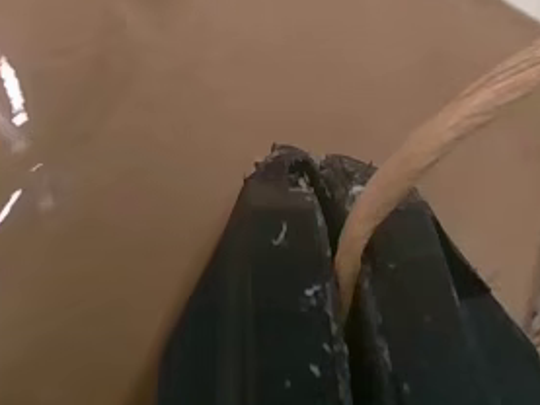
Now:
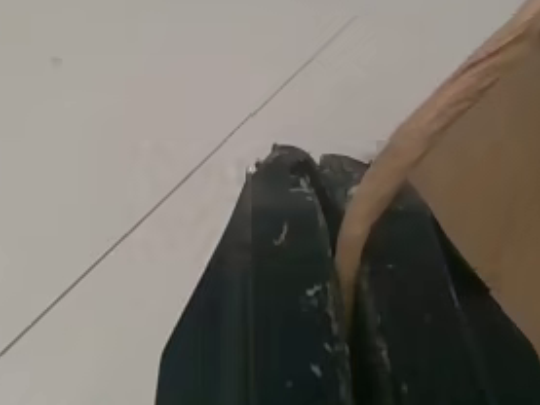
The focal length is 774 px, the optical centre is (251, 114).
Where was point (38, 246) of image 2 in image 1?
out of view
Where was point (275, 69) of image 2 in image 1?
out of view
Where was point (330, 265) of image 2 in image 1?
on the gripper
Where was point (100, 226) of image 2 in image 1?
out of view
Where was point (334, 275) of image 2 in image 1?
on the gripper
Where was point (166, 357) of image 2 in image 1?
on the gripper
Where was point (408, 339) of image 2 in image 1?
on the gripper
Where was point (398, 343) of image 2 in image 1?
on the gripper
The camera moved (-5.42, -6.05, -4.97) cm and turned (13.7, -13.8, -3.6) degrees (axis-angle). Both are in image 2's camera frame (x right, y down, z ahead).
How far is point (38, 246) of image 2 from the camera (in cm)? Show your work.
Match in image 1: out of view, so can't triangulate
Depth ~ 34.5 cm
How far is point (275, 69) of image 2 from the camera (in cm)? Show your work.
Match in image 1: out of view, so can't triangulate
Depth ~ 47.8 cm
